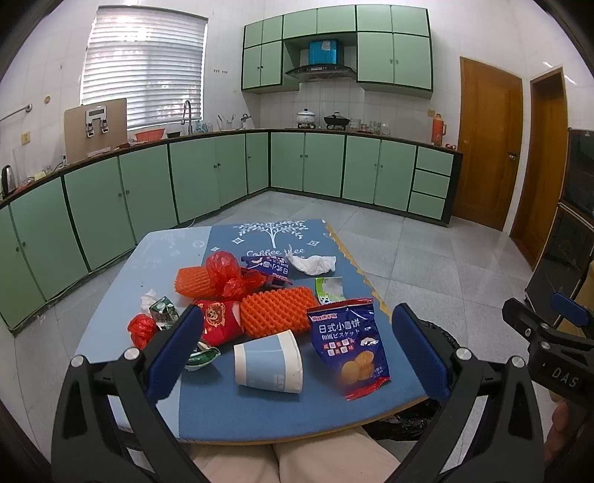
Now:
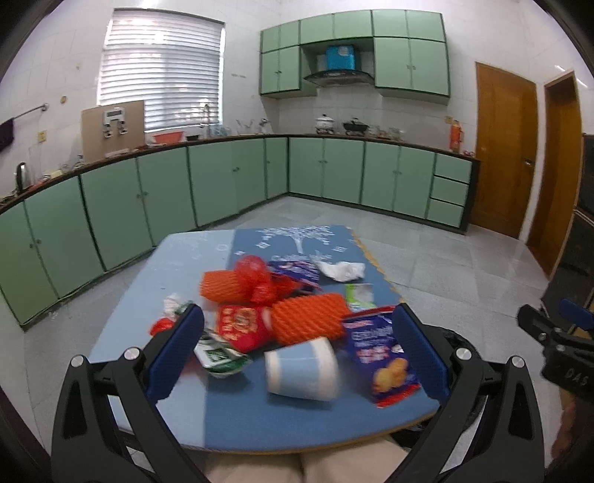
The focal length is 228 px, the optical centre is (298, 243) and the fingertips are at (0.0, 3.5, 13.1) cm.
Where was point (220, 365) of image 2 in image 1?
[192, 358]
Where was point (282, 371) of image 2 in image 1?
[248, 363]
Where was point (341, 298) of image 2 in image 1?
[309, 291]
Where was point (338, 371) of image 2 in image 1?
[304, 364]
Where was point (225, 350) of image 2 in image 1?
[197, 343]
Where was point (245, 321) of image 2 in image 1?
[216, 315]
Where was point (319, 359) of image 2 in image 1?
[284, 351]
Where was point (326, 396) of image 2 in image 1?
[294, 388]
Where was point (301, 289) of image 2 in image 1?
[271, 283]
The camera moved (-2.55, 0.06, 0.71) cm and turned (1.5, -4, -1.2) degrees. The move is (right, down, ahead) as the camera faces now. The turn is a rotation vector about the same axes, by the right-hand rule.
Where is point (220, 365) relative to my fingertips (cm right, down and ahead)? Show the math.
Same point in image 1: (192, 358)
Lens distortion: too large to triangulate
Depth ~ 23.0 cm
Right of the camera ~ -9.2 cm
Down from the camera ~ 14.4 cm
Offset = (right, down, depth) - fingertips = (-9.2, 14.4, 23.0) - (0.0, 3.5, 13.1) = (-9.2, 10.9, 9.9) cm
Between the fingers? no
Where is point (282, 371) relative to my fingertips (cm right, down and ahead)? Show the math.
Same point in image 1: (248, 363)
Lens distortion: too large to triangulate
Depth ~ 22.0 cm
Right of the camera ~ -1.7 cm
Down from the camera ~ 14.0 cm
Offset = (right, down, depth) - fingertips = (-1.7, 14.0, 22.0) - (0.0, 3.5, 13.1) = (-1.7, 10.5, 8.9) cm
Between the fingers? no
